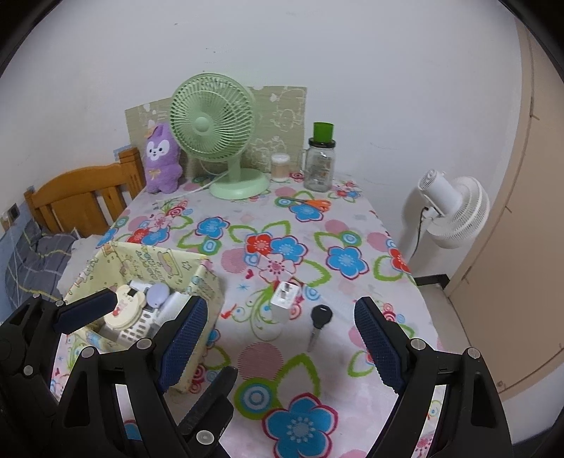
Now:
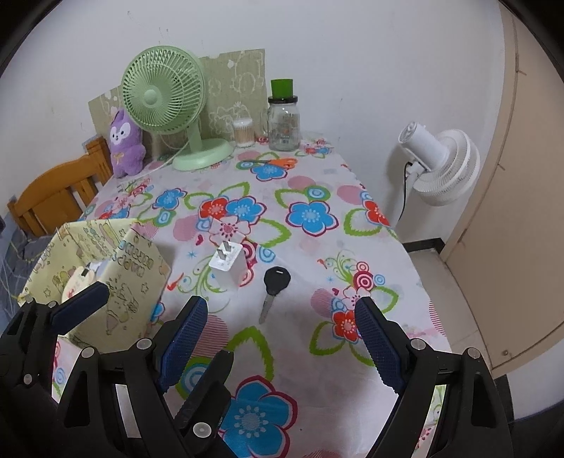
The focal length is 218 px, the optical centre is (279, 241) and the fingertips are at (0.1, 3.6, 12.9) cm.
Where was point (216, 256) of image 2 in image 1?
[277, 294]
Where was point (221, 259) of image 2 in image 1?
[282, 298]
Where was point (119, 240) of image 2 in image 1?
[182, 271]
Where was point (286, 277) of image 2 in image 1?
[329, 313]
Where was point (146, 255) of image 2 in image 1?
[211, 288]
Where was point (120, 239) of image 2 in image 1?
[184, 270]
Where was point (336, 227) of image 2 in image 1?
[367, 272]
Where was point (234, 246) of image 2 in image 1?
[291, 287]
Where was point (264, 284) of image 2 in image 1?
[311, 319]
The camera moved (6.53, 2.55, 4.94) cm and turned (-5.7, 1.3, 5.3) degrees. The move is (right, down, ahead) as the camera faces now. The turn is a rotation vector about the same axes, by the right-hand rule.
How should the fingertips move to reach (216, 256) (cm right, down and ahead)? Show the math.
Same point in image 1: (277, 294)
Lens distortion: small
Corrected for the turn = (277, 294) rotated by (5.7, -1.3, -5.3) degrees = (276, 272)
Parallax in x = 276 - 216 = 60 px
Pixels from centre = 276 - 279 = -3 px
Depth = (focal length * move right - pixels from centre * move ahead) / parallax = (218 * 6.53 - (-3) * 4.94) / 60 = (1423.54 - (-14.82)) / 60 = 1438.36 / 60 = 24.0 cm
Right of the camera ~ -7.2 cm
Down from the camera ~ 1.7 cm
Offset = (right, down, depth) - fingertips = (-7.2, 1.7, 24.0) - (0.1, 3.6, 12.9) = (-7.3, -1.9, 11.1) cm
Is that point where the fingertips would close? no
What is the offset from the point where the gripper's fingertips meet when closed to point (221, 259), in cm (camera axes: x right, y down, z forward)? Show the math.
Same point in image 1: (282, 298)
Lens distortion: small
Corrected for the turn = (282, 298) rotated by (5.7, -1.3, -5.3) degrees = (281, 275)
Parallax in x = 281 - 221 = 60 px
Pixels from centre = 281 - 279 = 2 px
Depth = (focal length * move right - pixels from centre * move ahead) / parallax = (218 * 6.53 - 2 * 4.94) / 60 = (1423.54 - 9.88) / 60 = 1413.66 / 60 = 23.6 cm
Right of the camera ~ -6.5 cm
Down from the camera ~ 2.0 cm
Offset = (right, down, depth) - fingertips = (-6.5, 2.0, 23.6) - (0.1, 3.6, 12.9) = (-6.6, -1.6, 10.7) cm
Is that point where the fingertips would close? no
